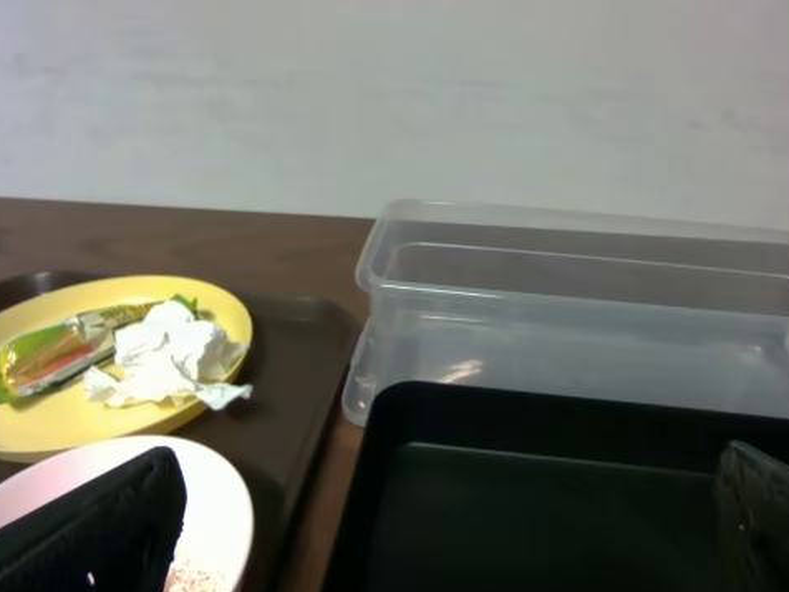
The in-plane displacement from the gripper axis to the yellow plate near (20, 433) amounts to 24.0 cm left and 12.7 cm down.
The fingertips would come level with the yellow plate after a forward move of 17.1 cm.
